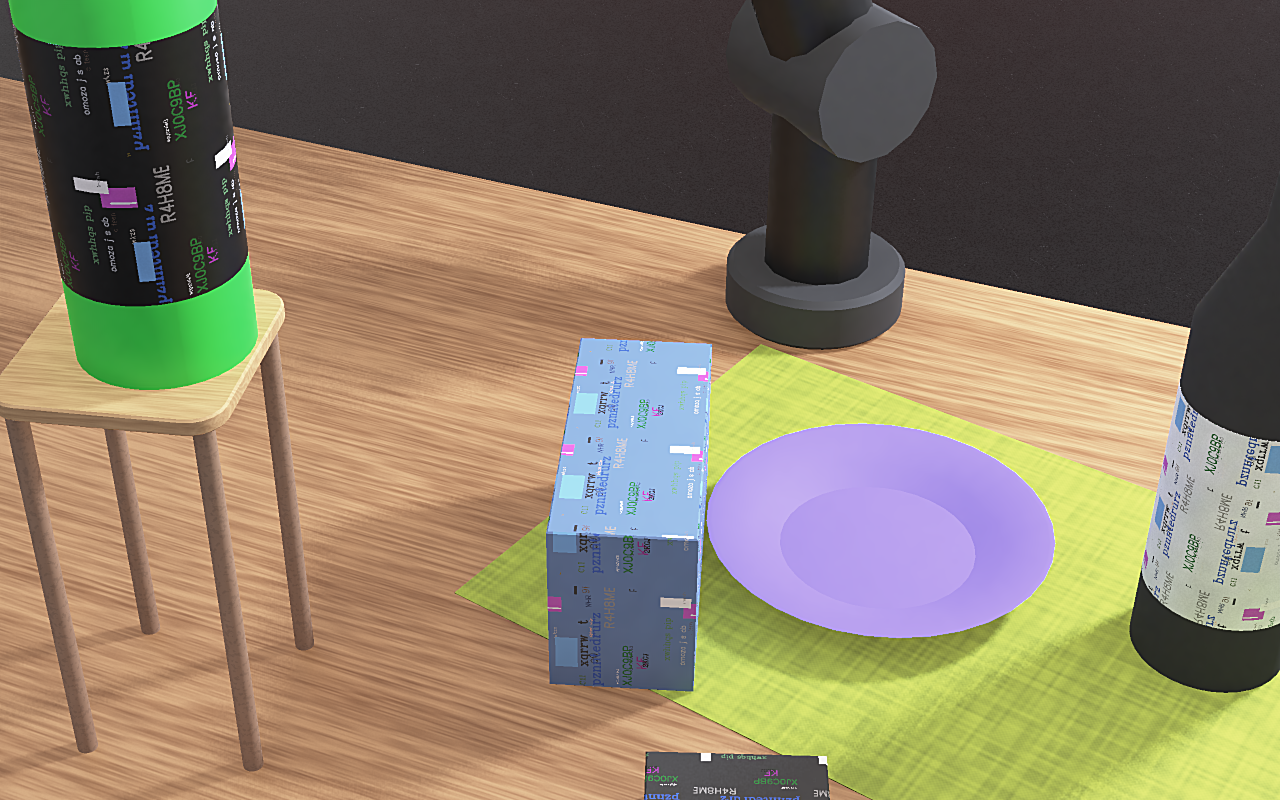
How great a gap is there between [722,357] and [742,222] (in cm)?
177.3

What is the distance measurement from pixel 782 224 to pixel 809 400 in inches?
4.50

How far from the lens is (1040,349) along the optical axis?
117.0cm

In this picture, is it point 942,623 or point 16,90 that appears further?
point 16,90

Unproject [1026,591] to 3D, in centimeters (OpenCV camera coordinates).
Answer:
(19.5, 9.7, 94.5)

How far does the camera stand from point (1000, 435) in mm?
1092

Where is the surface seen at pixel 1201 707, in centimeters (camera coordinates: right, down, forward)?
(27.1, 14.9, 90.4)

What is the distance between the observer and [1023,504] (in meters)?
1.009

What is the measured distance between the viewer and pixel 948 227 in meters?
2.904

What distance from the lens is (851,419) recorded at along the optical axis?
110.4cm

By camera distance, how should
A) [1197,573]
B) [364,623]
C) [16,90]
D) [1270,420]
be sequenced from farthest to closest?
1. [16,90]
2. [364,623]
3. [1197,573]
4. [1270,420]

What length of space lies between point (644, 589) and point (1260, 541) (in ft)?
0.933

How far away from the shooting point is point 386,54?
11.239 ft

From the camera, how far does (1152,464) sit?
1070mm

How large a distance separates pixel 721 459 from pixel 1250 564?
0.313 m

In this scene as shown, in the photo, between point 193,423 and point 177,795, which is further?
point 177,795

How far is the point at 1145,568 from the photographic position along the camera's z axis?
91.8 cm
